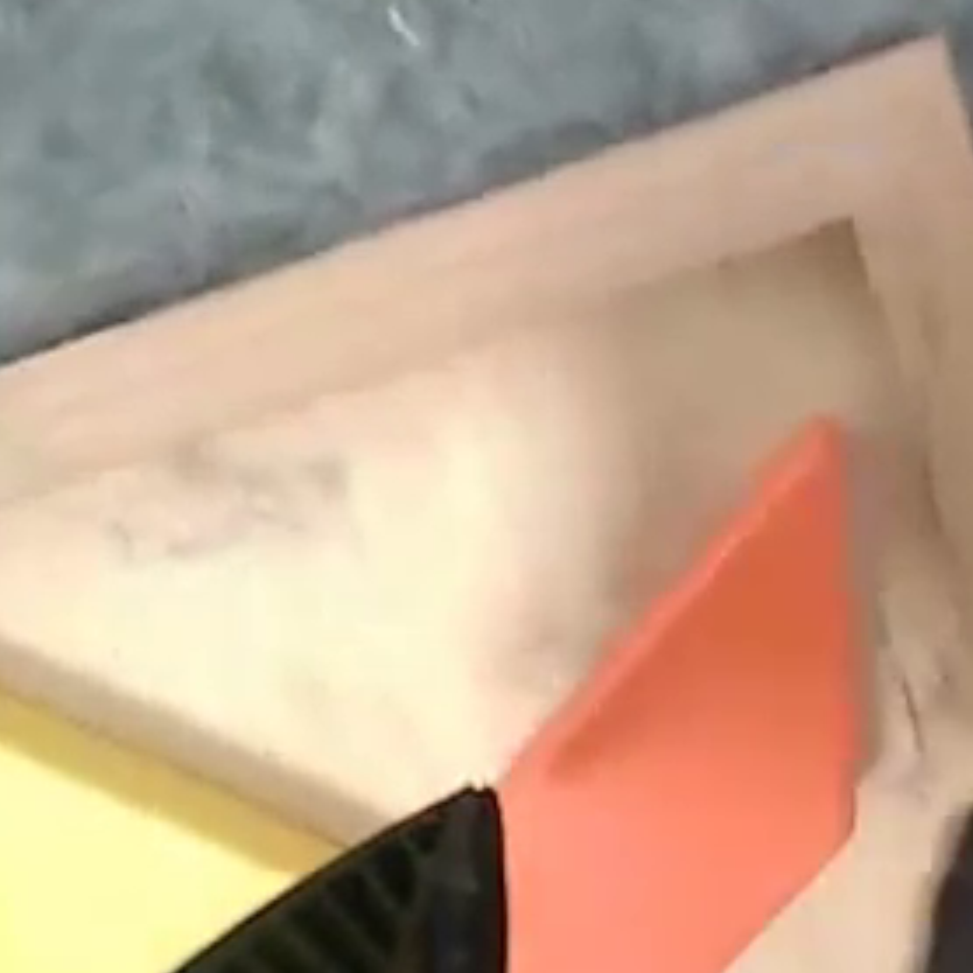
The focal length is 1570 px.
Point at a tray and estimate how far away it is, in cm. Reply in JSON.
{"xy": [316, 309], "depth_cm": 12.5}
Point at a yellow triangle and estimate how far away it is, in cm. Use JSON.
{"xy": [5, 824], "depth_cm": 13.8}
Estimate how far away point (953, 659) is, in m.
0.136
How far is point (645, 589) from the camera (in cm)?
13.6
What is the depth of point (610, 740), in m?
0.131
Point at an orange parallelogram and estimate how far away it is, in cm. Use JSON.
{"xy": [687, 785], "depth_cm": 13.2}
